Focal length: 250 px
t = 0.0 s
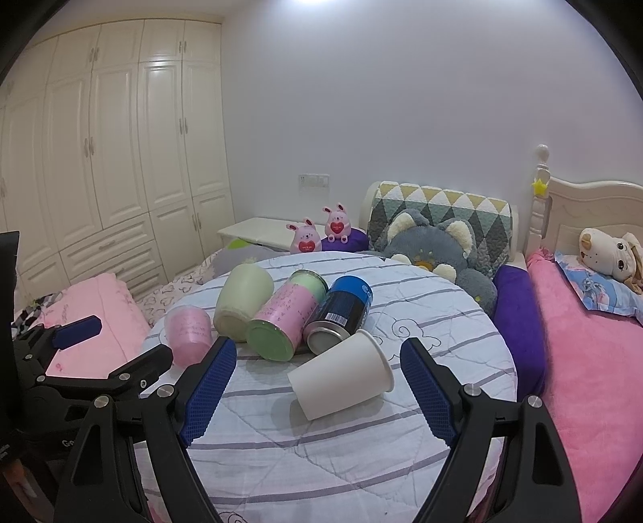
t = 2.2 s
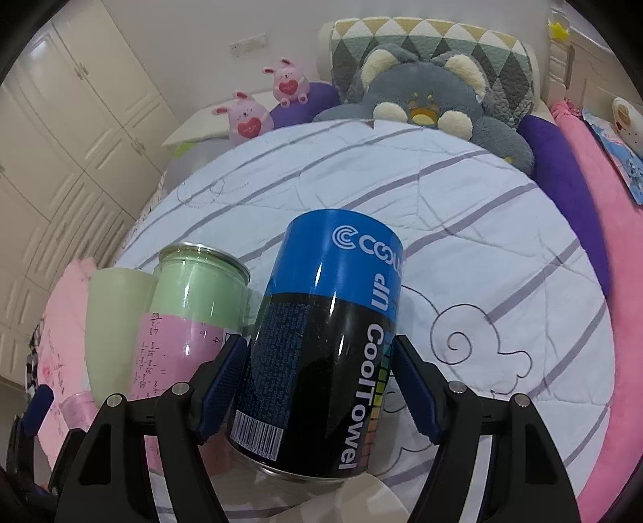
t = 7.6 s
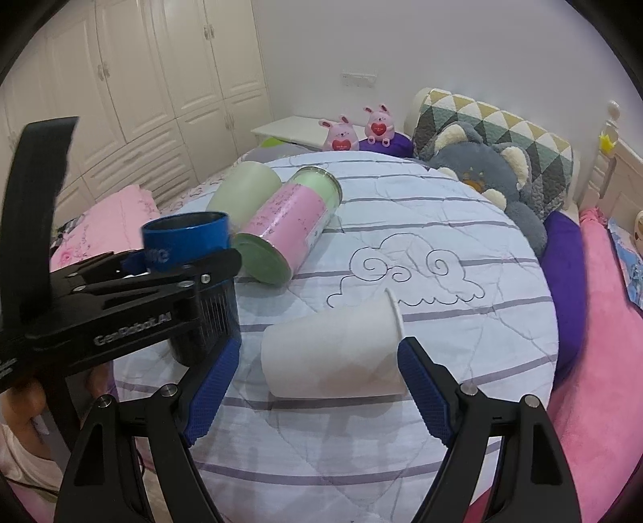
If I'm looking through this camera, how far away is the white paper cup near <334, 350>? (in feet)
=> Around 0.4 feet
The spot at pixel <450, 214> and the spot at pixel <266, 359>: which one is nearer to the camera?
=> The spot at pixel <266, 359>
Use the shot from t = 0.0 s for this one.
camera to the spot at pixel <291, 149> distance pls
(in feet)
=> Around 4.9 feet
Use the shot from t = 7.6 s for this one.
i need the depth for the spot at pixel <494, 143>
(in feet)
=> Around 2.0 feet
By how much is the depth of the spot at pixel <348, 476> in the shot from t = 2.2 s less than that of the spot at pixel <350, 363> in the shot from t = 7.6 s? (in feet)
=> 0.2 feet
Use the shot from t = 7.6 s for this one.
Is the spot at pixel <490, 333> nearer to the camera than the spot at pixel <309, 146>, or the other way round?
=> The spot at pixel <490, 333>
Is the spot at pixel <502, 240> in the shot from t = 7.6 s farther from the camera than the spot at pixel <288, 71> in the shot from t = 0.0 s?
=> No
